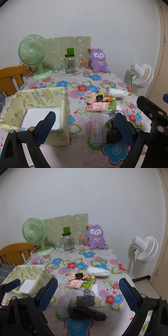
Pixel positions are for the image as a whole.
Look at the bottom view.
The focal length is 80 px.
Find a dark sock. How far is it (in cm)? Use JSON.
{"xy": [87, 311], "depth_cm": 17.2}
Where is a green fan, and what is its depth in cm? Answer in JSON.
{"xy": [35, 236], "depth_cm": 47.0}
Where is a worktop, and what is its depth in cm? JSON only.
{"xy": [99, 258], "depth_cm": 49.6}
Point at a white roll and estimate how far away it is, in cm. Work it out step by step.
Pixel: (97, 271)
Endpoints: (87, 270), (108, 273)
Size in pixels = sqrt((108 - 87)**2 + (273 - 270)**2) = 21 px
Real size ~ 8.4 cm
Depth = focal length * real size / size in pixels = 80 * 8.4 / 21 = 32.0 cm
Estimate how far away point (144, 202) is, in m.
0.547
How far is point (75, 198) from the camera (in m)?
0.549
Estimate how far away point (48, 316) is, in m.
0.182
